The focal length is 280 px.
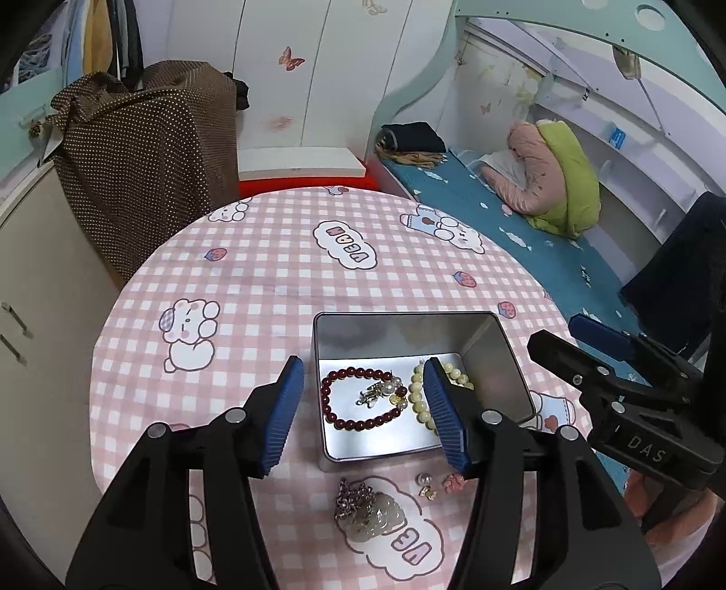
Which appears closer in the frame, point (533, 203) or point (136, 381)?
point (136, 381)

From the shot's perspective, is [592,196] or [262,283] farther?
[592,196]

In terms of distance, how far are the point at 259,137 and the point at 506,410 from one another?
4.937ft

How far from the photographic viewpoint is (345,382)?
218 mm

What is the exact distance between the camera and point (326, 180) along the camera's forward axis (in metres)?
1.206

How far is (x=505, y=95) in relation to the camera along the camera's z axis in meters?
1.324

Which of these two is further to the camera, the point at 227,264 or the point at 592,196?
the point at 592,196

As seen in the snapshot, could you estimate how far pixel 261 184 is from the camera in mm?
1109

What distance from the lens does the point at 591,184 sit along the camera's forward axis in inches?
40.14

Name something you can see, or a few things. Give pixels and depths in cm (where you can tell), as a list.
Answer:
- dark red bead bracelet (336, 418)
- pink checked cloth (272, 272): 28.5 cm
- pink charm (454, 484): 17.0 cm
- low cabinet (36, 317)
- pearl earring (377, 393): 21.4 cm
- brown dotted cover (145, 158): 47.3 cm

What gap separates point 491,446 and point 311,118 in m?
1.527

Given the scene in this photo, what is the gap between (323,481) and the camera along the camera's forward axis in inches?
6.40

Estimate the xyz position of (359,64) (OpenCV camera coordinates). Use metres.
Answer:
(-0.021, -1.144, 1.053)

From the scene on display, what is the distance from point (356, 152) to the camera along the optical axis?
1462 millimetres

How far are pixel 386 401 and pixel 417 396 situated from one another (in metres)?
0.025

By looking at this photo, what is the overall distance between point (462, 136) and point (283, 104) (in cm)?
112.1

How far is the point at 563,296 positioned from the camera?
2.829 ft

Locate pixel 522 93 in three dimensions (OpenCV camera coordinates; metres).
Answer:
(1.097, -1.371, 1.315)
